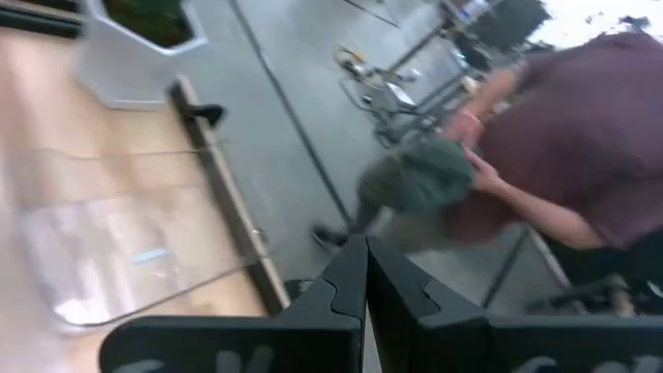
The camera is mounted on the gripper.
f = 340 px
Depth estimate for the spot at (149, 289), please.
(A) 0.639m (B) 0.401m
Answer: B
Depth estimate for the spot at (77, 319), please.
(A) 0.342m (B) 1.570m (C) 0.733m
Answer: A
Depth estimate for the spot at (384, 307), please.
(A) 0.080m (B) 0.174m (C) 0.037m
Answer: A
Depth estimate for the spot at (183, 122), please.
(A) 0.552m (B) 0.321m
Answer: A
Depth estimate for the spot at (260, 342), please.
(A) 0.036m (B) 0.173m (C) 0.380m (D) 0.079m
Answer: A
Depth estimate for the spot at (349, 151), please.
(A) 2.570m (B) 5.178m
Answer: A
